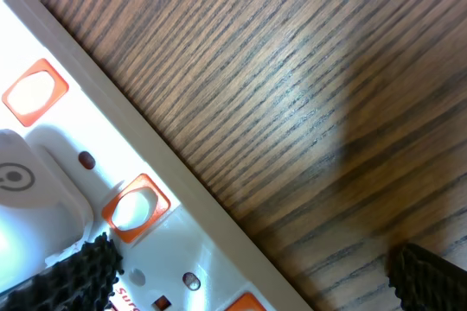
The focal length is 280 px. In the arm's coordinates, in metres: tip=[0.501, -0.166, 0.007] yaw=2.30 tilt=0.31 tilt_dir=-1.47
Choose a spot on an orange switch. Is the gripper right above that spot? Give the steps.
Orange switch: pixel (40, 86)
Where the gripper would land: (273, 232)
Error right in the image ≈ -0.080 m
Error up in the image ≈ 0.056 m
Image right, in the arm's axes = (cos(yaw), sin(yaw)) = (cos(2.30), sin(2.30)) = (-0.666, 0.746)
Image up, in the arm's axes = (-sin(yaw), cos(yaw)) = (-0.746, -0.666)
Move = error right × image right + error up × image up = -0.080 × (-0.666, 0.746) + 0.056 × (-0.746, -0.666) = (0.012, -0.097) m
Target = tip + move = (0.501, -0.166) + (0.012, -0.097) = (0.513, -0.263) m
Distance to move = √(0.012² + (-0.097)²) = 0.098 m
Lined up (within 0.02 m)? 0.098 ≥ 0.02, so no
